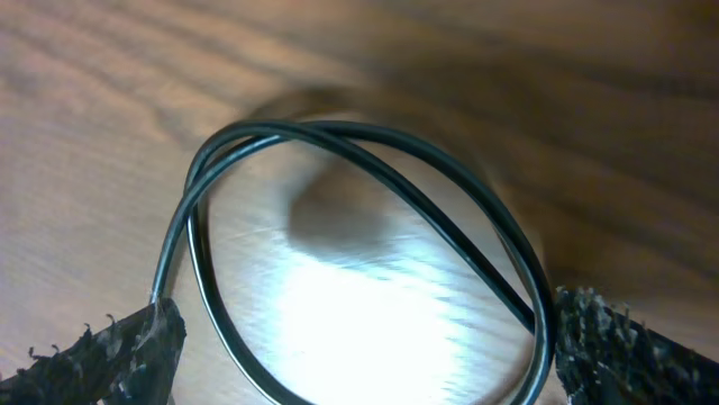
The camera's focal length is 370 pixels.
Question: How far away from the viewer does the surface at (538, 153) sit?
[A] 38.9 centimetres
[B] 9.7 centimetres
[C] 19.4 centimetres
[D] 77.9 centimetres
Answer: [B] 9.7 centimetres

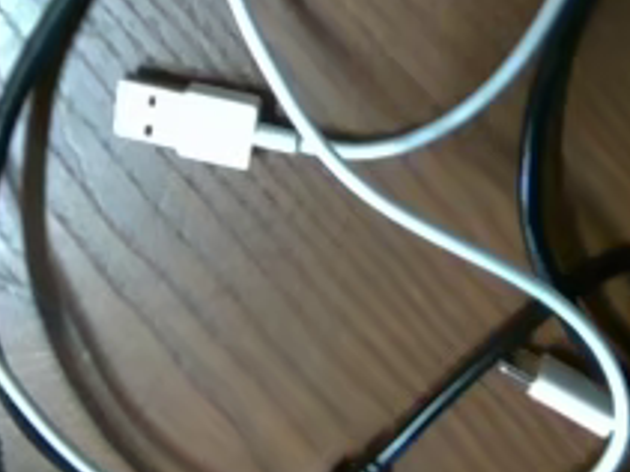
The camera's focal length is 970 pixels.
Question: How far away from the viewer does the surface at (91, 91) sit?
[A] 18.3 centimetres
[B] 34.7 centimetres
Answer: [A] 18.3 centimetres

